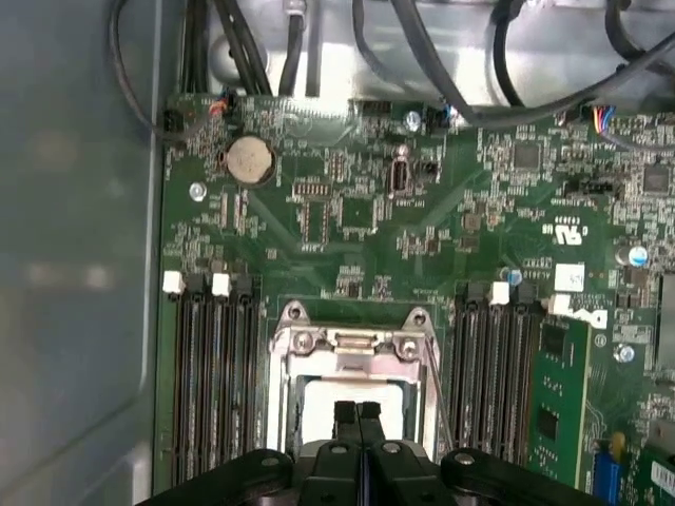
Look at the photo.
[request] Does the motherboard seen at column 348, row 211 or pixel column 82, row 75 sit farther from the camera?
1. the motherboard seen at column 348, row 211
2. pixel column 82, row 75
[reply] 1
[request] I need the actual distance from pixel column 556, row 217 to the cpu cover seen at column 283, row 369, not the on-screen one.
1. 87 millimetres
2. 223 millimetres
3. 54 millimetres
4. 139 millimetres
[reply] 4
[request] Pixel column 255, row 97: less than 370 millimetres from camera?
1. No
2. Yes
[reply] 2
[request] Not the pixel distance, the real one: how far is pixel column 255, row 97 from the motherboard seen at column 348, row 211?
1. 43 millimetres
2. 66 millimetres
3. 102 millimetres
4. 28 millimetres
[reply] 2
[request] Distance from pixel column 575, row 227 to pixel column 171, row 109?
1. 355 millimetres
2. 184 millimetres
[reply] 2
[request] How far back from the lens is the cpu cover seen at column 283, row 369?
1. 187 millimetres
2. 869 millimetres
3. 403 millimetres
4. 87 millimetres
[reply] 1
